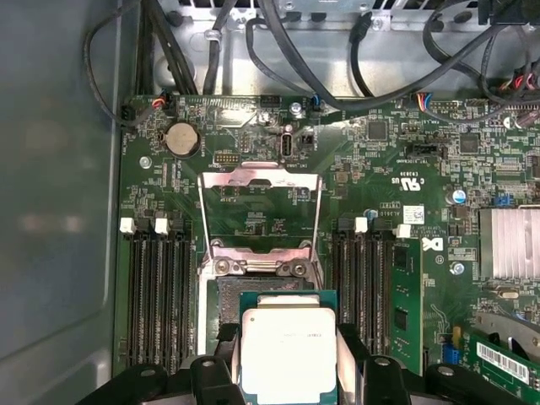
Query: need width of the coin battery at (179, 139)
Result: Probably around 2.3 cm.
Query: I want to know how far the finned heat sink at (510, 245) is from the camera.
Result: Close to 19.1 cm.
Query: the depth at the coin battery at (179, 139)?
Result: That's 20.6 cm.
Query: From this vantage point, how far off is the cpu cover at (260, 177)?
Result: Around 20.1 cm.
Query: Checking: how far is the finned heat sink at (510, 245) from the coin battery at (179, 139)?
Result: It's about 20.6 cm.
